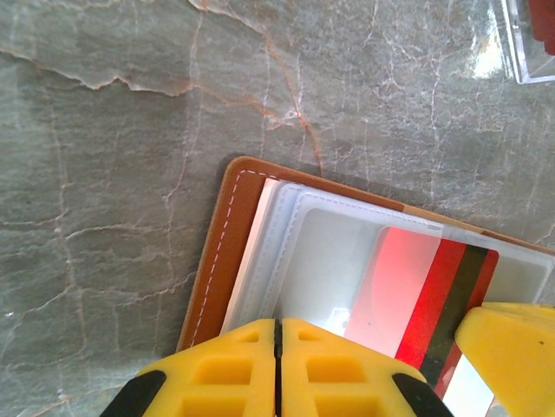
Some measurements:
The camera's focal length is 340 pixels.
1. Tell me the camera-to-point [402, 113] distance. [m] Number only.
0.10
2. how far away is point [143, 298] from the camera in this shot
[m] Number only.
0.09
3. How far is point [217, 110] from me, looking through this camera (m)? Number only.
0.08
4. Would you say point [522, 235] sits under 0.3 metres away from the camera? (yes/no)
yes
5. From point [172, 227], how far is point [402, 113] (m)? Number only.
0.07
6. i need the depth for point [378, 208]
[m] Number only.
0.10
